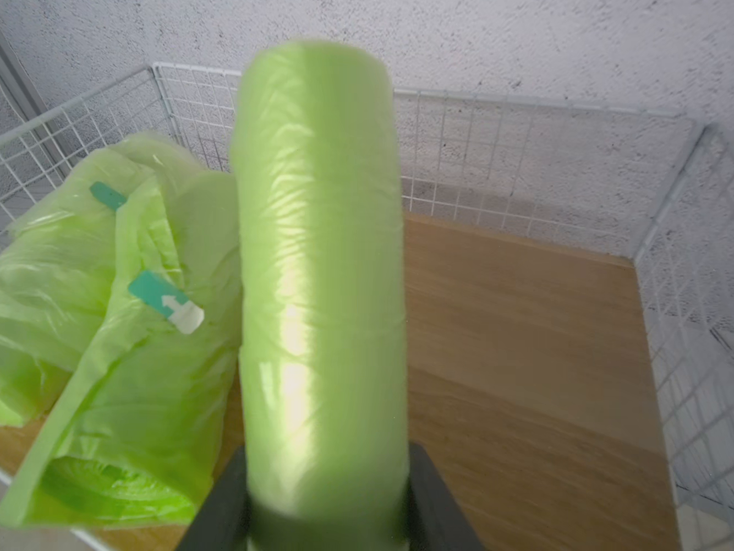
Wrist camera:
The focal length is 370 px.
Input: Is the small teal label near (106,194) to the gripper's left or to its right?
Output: Left, that's it.
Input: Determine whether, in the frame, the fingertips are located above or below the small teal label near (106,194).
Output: In the frame, the fingertips are below the small teal label near (106,194).
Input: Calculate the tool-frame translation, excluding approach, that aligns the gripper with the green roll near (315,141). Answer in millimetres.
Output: It's 4 mm left and 72 mm up in the gripper's frame.
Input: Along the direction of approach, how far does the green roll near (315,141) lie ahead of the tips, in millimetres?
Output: Around 10 mm to go.
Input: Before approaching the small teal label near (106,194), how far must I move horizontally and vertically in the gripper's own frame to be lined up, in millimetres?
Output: Go 106 mm left and 29 mm up.
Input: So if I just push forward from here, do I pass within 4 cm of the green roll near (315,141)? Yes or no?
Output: No
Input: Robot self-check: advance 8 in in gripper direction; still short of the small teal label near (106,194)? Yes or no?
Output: No
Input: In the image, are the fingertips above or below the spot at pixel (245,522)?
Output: In the image, the fingertips are above the spot at pixel (245,522).
